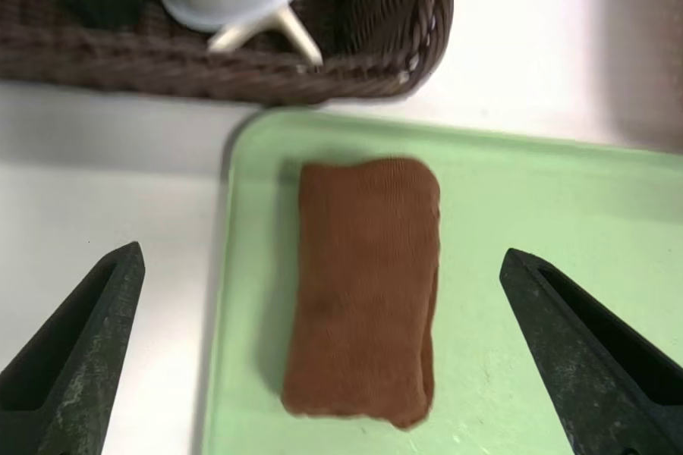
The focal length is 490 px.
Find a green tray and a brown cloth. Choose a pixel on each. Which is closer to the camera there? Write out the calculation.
Green tray: pixel (646, 221), depth: about 30.3 cm
Brown cloth: pixel (360, 362), depth: about 21.4 cm
Depths: 21.4 < 30.3
Closer: brown cloth
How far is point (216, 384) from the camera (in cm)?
27.3
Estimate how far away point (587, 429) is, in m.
0.088
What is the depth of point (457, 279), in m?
0.289
